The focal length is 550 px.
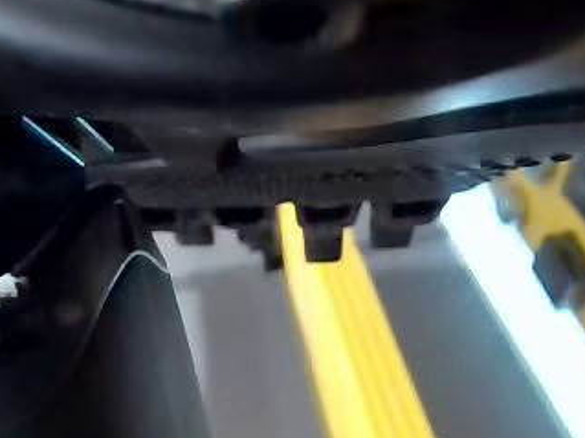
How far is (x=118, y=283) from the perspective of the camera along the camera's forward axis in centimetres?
6.5

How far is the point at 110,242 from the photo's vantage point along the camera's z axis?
67 mm

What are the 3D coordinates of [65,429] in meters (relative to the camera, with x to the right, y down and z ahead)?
(-0.022, 0.021, 0.051)

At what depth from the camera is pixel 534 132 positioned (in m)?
0.08

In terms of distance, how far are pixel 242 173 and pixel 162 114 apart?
0.02 metres

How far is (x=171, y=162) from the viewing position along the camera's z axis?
0.240 feet

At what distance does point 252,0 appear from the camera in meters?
0.05

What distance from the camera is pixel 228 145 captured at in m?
0.07

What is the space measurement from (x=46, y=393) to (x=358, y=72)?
0.04 metres

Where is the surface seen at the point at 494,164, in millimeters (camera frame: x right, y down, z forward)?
(27, -7, 82)

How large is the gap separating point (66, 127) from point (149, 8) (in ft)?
0.07

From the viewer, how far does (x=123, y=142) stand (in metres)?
0.07

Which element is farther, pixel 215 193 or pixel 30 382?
pixel 215 193

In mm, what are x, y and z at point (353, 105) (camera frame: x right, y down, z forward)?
(6, -12, 63)

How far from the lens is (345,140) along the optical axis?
72 mm

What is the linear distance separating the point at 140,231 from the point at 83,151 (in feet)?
0.04

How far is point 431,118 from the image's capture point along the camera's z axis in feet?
0.23

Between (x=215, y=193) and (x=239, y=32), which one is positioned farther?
(x=215, y=193)

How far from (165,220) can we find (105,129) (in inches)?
0.91
